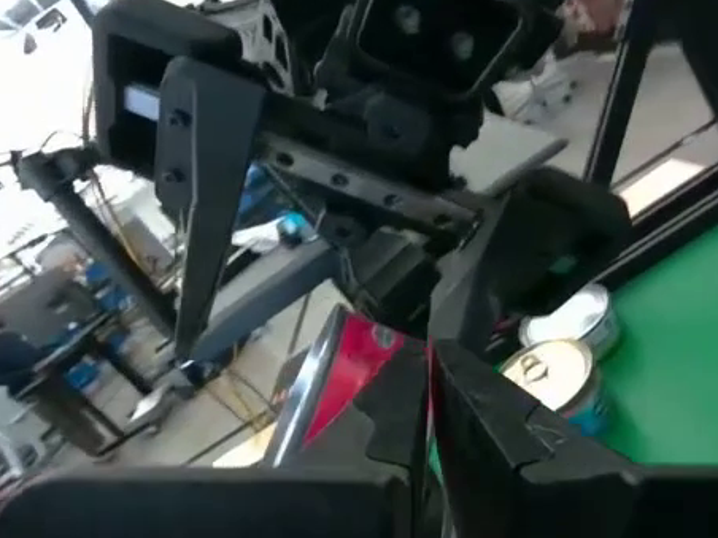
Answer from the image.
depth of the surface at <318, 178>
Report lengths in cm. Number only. 18.3
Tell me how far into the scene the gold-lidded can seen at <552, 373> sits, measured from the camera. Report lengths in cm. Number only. 38.5
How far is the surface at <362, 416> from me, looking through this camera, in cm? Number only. 7.0
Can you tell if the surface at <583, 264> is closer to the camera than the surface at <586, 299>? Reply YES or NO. YES.
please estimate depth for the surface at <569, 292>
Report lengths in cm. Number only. 19.4
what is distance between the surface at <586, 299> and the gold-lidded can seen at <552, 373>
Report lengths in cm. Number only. 10.3
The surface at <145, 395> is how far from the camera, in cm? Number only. 453.6
